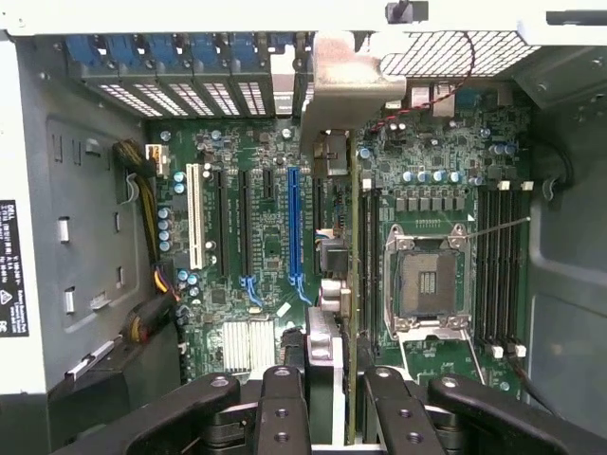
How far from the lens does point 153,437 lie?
80 mm

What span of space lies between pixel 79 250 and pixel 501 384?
0.357 m

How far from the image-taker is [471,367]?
33.5 cm

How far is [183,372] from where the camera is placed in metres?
0.325

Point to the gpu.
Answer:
(350,246)

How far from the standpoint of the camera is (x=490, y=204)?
0.321 metres

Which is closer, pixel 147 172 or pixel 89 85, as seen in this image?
pixel 89 85

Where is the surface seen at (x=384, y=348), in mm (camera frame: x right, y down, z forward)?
(73, 103, 329)

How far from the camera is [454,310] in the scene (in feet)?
1.075

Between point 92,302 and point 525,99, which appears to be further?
point 525,99

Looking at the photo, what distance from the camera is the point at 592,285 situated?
0.863 feet

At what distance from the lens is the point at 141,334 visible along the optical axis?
0.825ft

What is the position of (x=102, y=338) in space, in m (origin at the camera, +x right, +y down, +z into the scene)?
(-0.125, 0.067, 0.232)

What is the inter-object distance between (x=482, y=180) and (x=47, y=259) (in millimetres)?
317

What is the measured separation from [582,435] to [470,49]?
212 millimetres

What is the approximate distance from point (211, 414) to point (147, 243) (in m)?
0.241

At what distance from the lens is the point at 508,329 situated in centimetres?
33.1

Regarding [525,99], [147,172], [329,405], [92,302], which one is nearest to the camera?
[329,405]

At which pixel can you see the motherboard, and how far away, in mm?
(436,153), 319 mm
